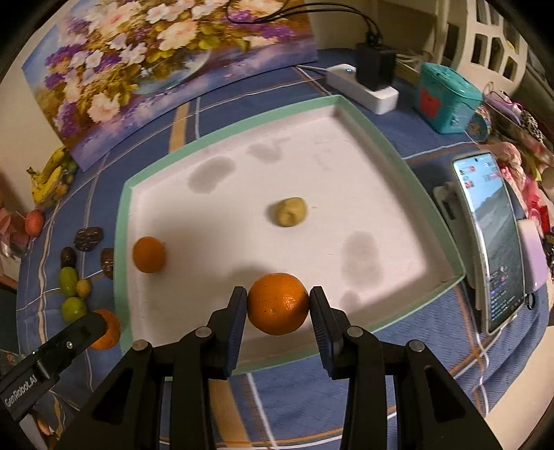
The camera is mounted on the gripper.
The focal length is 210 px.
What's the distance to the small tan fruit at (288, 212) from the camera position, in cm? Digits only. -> 16.2
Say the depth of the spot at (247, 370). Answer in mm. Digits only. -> 118
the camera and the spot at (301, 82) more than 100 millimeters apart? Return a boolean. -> true
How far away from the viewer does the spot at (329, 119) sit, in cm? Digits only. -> 22.2
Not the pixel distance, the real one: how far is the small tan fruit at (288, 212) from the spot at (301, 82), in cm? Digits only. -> 26.4
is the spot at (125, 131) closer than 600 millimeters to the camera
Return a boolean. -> true
